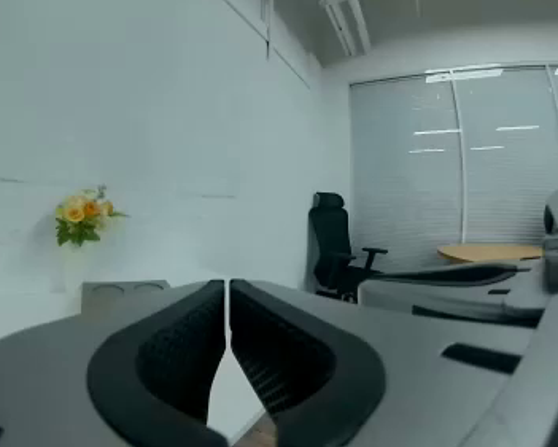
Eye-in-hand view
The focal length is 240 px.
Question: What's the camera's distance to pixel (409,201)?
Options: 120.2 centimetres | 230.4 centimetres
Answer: 230.4 centimetres

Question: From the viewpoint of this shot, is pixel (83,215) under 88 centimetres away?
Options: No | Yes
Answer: Yes

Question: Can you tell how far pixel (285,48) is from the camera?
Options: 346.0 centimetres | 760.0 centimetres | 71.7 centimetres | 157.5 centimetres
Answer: 157.5 centimetres

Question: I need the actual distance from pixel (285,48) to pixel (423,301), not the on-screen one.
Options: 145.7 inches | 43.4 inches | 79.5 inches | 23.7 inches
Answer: 79.5 inches

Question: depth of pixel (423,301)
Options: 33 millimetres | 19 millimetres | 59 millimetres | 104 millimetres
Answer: 104 millimetres

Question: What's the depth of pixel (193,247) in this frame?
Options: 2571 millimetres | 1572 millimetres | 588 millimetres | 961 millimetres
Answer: 961 millimetres

